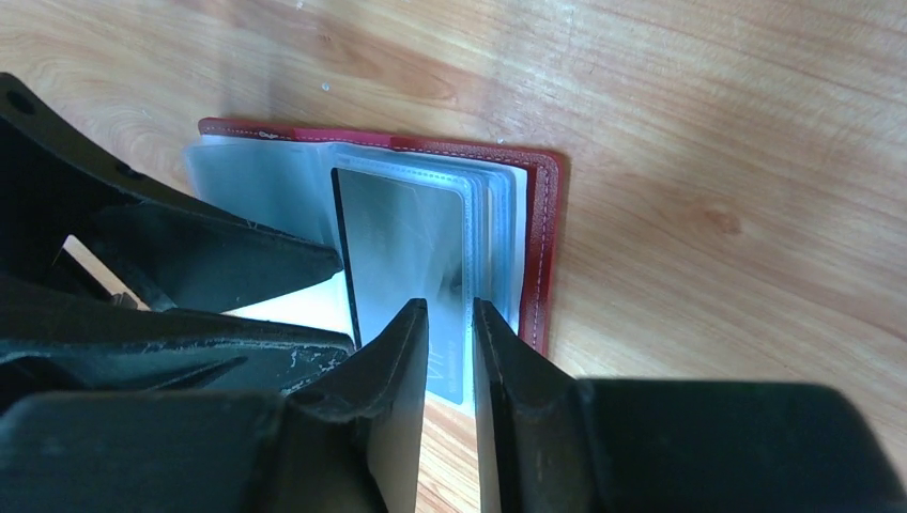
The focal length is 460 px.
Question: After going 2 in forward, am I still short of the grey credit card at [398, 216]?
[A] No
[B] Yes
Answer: A

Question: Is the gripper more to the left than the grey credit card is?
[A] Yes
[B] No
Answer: B

